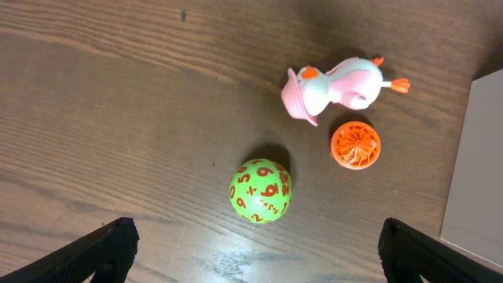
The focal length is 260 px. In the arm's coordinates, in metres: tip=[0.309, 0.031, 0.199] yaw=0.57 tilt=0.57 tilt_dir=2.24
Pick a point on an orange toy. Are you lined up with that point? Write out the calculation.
Orange toy: pixel (355, 142)
Where the gripper would land: (261, 195)
Error right in the image ≈ 0.100 m
Error up in the image ≈ 0.054 m
Image right, in the arm's axes = (cos(yaw), sin(yaw)) = (cos(0.57), sin(0.57)) = (0.842, 0.540)
Image up, in the arm's axes = (-sin(yaw), cos(yaw)) = (-0.540, 0.842)
Move = error right × image right + error up × image up = 0.100 × (0.842, 0.540) + 0.054 × (-0.540, 0.842) = (0.055, 0.099) m
Goal = tip + move = (0.309, 0.031) + (0.055, 0.099) = (0.364, 0.130) m
Distance to move = √(0.055² + 0.099²) = 0.113 m
Lined up (within 0.02 m)? 0.113 ≥ 0.02, so no
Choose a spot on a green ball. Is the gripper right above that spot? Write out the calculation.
Green ball: pixel (261, 189)
Where the gripper would land: (261, 195)
Error right in the image ≈ 0.000 m
Error up in the image ≈ 0.005 m
Image right, in the arm's axes = (cos(yaw), sin(yaw)) = (cos(0.57), sin(0.57)) = (0.842, 0.540)
Image up, in the arm's axes = (-sin(yaw), cos(yaw)) = (-0.540, 0.842)
Move = error right × image right + error up × image up = 0.000 × (0.842, 0.540) + 0.005 × (-0.540, 0.842) = (-0.003, 0.004) m
Goal = tip + move = (0.309, 0.031) + (-0.003, 0.004) = (0.306, 0.035) m
Distance to move = √((-0.003)² + 0.004²) = 0.005 m
Lined up (within 0.02 m)? 0.005 < 0.02, so yes
